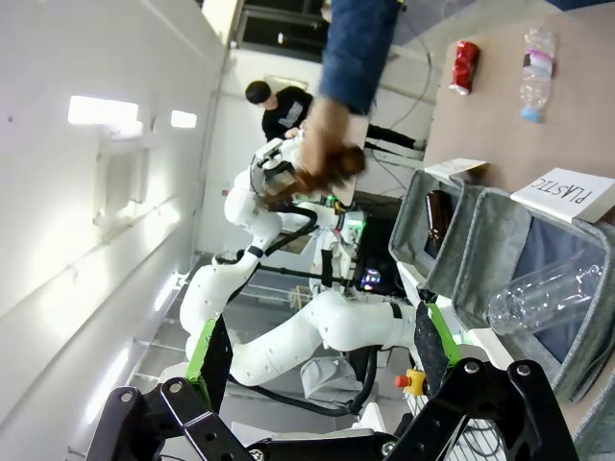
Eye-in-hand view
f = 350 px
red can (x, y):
(466, 65)
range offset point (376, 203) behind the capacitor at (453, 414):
not in this picture
